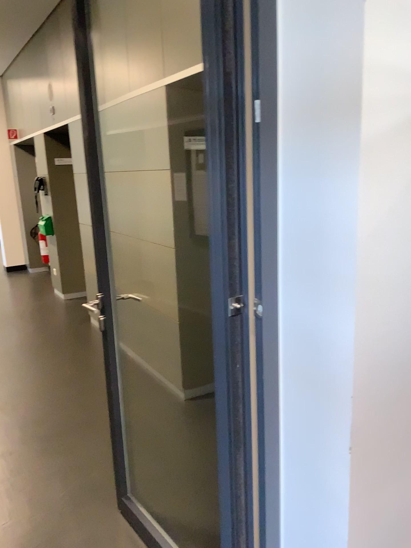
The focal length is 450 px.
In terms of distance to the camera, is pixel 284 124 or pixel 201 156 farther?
pixel 201 156

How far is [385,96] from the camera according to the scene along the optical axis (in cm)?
94

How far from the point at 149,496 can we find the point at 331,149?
197 centimetres

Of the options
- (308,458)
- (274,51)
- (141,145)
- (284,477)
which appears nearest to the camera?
(274,51)

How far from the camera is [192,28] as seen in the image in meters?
2.41

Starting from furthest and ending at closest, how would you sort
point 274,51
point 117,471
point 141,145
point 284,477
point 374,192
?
point 141,145, point 117,471, point 284,477, point 274,51, point 374,192

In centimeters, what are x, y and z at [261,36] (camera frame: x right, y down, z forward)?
(13, -54, 107)

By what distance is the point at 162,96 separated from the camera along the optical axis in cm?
294

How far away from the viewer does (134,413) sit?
305 centimetres

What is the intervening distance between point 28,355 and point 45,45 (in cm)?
301

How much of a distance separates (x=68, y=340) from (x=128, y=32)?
2.79m

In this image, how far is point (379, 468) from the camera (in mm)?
1146

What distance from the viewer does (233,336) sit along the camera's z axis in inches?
50.0

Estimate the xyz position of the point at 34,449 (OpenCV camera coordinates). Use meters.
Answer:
(-1.01, 1.07, 2.69)

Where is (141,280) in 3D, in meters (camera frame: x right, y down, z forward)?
(-0.50, 0.10, 3.59)

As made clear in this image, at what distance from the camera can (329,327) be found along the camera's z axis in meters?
1.06

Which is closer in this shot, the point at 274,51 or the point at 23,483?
the point at 274,51

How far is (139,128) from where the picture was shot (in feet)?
10.3

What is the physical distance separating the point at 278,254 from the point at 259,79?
1.41 feet

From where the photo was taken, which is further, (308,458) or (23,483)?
(23,483)

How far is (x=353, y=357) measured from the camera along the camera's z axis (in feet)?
3.32

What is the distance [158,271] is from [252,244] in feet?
7.31

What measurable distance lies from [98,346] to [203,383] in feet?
4.59
